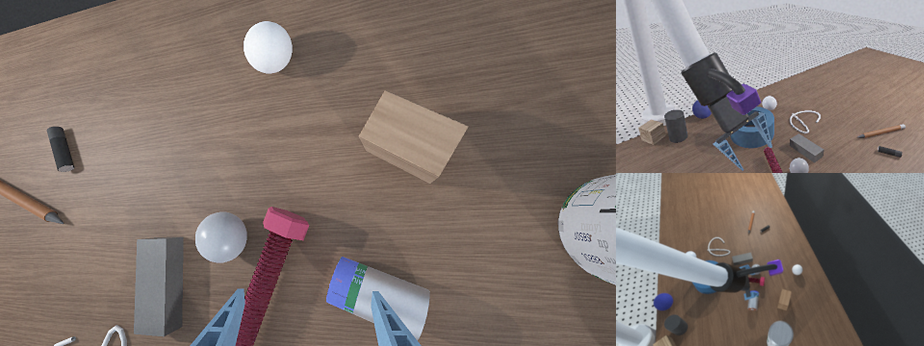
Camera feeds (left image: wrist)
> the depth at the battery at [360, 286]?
19.0 centimeters
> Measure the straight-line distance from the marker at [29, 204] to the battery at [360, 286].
35.7 centimeters
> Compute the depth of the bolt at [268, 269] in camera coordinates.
21.8 centimeters
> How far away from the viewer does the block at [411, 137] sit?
17.6 centimeters
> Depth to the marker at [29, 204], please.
31.5 centimeters
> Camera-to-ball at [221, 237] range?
21.7 centimeters
